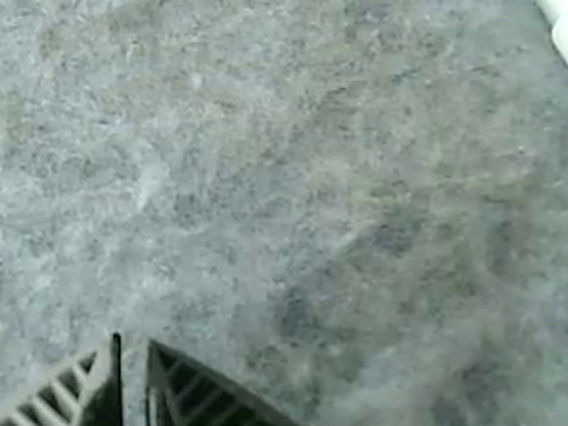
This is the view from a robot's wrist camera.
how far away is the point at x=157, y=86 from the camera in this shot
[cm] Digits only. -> 16.6
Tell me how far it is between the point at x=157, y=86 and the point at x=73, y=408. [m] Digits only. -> 0.077
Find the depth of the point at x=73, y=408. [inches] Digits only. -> 4.3
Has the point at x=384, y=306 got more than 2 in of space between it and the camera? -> Yes
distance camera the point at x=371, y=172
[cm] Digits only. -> 16.1
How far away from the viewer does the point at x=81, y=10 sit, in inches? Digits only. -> 6.8
